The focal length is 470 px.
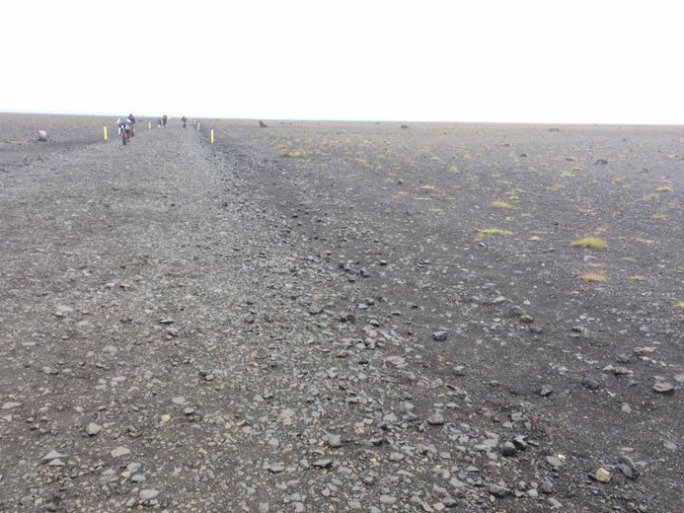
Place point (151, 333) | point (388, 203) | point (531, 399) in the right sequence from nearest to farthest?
1. point (531, 399)
2. point (151, 333)
3. point (388, 203)

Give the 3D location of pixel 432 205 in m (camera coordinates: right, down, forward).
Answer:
(3.86, -2.16, 20.10)

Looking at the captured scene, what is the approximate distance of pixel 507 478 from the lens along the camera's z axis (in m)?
4.84

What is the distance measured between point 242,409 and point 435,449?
2.35 meters

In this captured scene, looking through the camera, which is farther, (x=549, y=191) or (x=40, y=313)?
(x=549, y=191)

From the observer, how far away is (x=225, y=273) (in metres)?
10.7

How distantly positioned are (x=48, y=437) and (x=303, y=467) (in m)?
2.80

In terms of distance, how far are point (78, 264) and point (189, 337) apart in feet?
16.0

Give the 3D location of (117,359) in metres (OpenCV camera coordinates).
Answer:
(-3.23, 1.49, 6.65)

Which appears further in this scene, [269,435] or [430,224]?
[430,224]

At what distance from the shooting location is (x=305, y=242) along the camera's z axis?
13.7m

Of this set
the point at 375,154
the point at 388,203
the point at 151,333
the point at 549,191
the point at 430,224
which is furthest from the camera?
the point at 375,154

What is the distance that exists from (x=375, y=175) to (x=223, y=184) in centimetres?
994

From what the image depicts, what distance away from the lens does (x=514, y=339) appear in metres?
8.05

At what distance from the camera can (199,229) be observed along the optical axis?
48.0 feet

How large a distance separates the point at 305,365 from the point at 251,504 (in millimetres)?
2670

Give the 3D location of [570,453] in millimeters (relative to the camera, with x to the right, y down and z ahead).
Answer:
(2569, 2215, 5249)

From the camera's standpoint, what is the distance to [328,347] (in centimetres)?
741

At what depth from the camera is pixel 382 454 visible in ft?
16.7

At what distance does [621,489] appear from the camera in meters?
4.76

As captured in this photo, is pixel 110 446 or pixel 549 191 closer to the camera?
pixel 110 446

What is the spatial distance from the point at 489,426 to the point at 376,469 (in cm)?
166

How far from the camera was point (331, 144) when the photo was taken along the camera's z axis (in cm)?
5437
